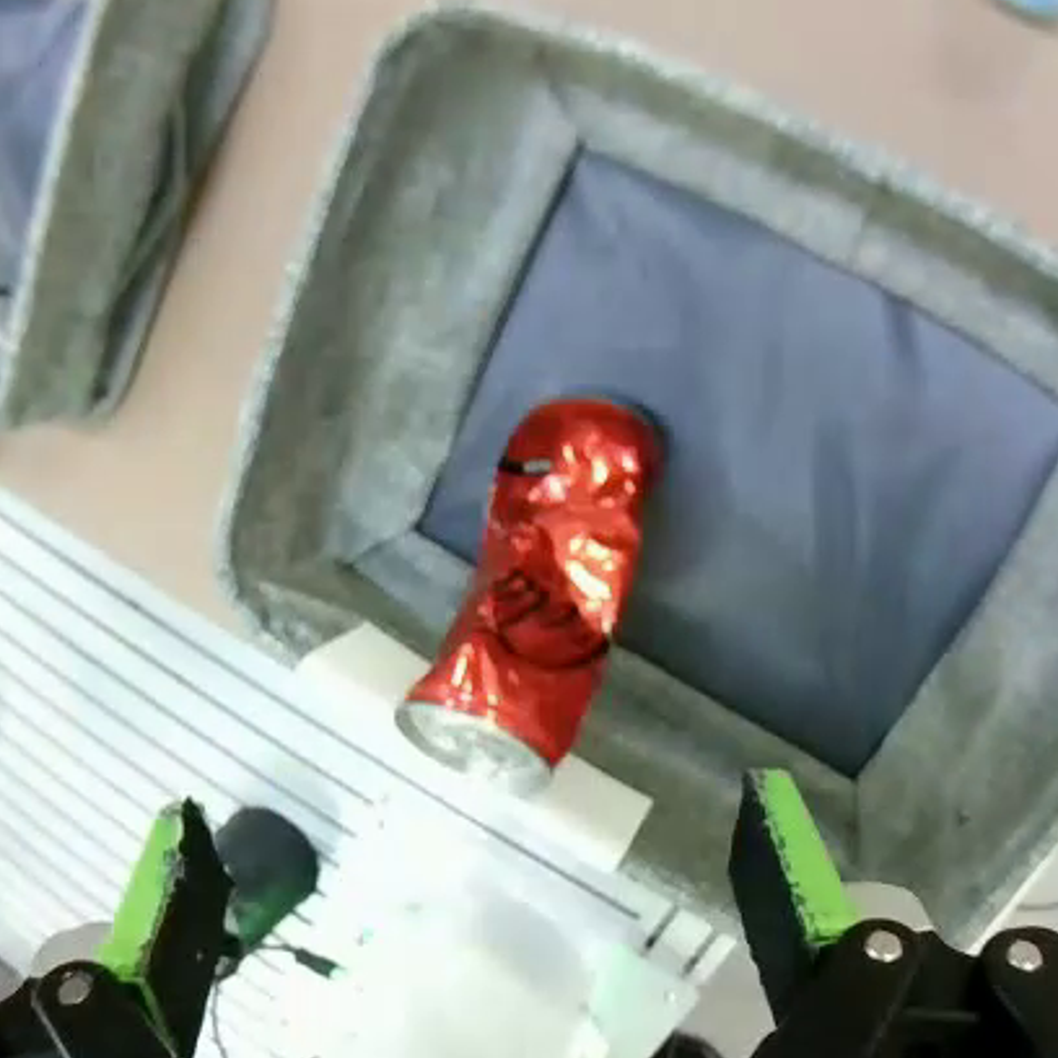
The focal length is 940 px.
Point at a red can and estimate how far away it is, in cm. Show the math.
Position in the image: (501, 701)
Edges: (467, 770), (618, 406)
Apparent size = sqrt((618 - 467)^2 + (770 - 406)^2) = 394 px
True size: about 13.1 cm
Depth = focal length * true size / apparent size = 940 * 13.1 / 394 = 31.3 cm
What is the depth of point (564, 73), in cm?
28.0
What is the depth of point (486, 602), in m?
0.309
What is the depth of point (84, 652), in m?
0.660
